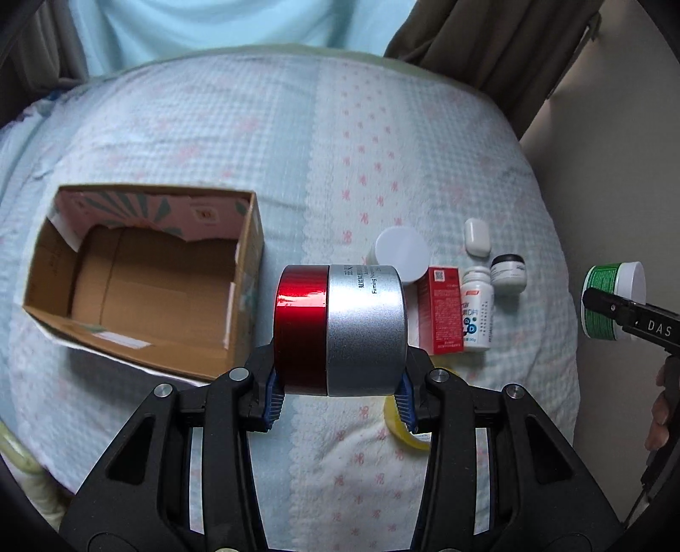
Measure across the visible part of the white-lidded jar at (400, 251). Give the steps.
True size ≈ 6.6 cm
Endpoints: (377, 238), (427, 267)
Size in pixels = sqrt((427 - 377)^2 + (267 - 238)^2) = 58 px
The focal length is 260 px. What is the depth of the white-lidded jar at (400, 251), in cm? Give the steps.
Distance = focal length * true size / size in pixels = 260 * 6.6 / 58 = 29.6 cm
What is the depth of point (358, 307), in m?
0.086
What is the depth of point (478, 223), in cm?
34.5
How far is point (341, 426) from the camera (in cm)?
24.3
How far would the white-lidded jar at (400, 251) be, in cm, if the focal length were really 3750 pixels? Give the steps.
Distance = focal length * true size / size in pixels = 3750 * 6.6 / 58 = 426.7 cm
